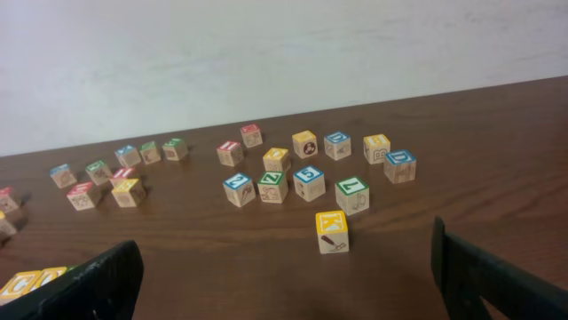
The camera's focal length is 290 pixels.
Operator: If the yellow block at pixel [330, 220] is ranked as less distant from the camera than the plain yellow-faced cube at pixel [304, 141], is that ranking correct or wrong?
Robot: Correct.
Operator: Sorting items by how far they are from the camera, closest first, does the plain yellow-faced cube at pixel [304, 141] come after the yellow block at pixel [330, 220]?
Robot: Yes.
